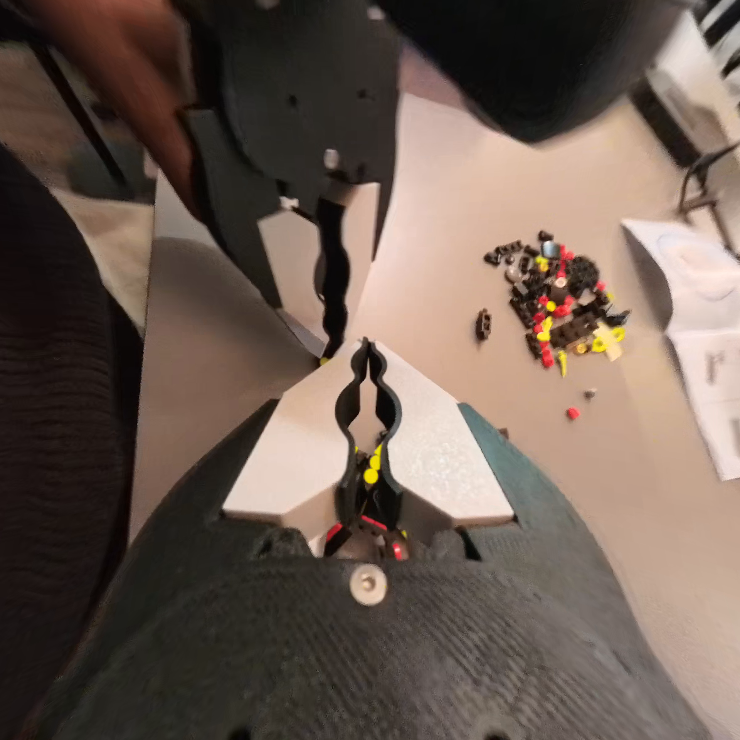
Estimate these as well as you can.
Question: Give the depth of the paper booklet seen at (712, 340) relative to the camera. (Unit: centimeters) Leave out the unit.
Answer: 30.2

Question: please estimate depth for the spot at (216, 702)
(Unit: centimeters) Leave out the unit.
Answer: 3.9

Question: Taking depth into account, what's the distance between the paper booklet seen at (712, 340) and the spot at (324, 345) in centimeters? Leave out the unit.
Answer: 38.0

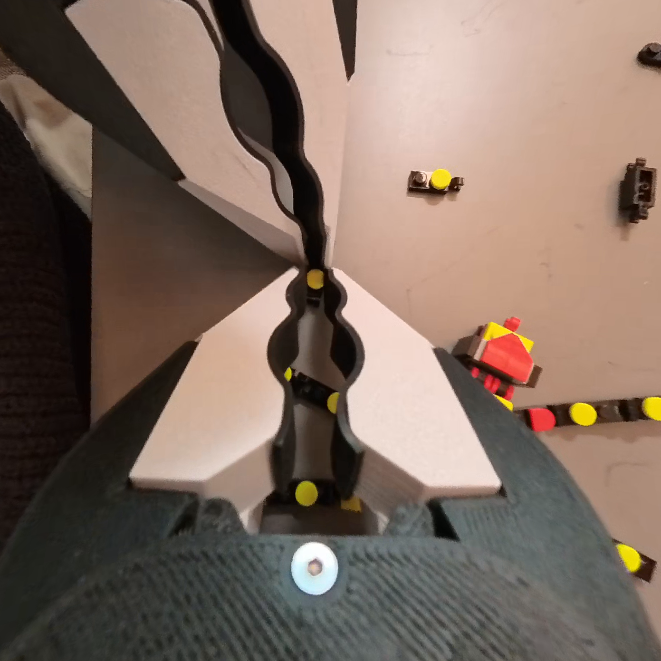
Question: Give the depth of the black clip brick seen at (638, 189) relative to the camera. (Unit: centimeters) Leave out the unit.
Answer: 15.7

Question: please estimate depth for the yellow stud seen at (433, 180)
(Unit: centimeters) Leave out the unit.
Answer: 15.6

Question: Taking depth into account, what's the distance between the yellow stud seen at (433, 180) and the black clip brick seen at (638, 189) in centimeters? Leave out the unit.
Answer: 8.2

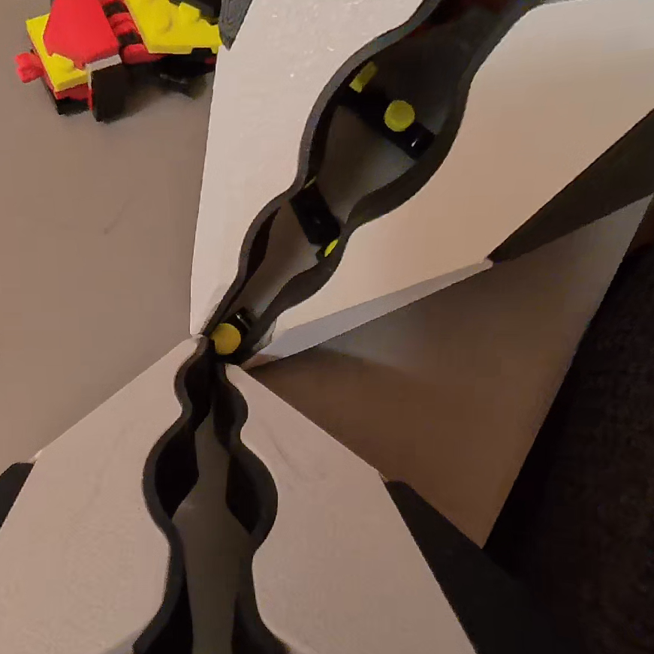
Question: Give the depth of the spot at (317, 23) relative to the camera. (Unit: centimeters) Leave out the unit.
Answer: 10.9

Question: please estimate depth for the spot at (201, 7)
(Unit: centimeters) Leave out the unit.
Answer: 15.4

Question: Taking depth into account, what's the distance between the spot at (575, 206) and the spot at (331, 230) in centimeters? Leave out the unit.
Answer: 7.2

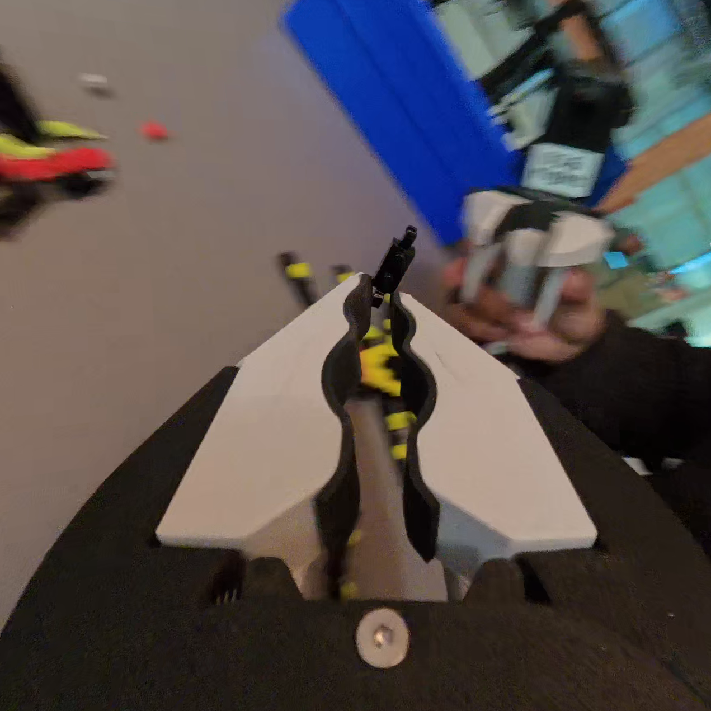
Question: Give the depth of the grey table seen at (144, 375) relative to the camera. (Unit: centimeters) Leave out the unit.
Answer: 16.4

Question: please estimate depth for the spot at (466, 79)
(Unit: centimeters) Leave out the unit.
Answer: 55.5

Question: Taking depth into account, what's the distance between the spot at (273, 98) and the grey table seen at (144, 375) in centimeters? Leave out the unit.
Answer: 26.0

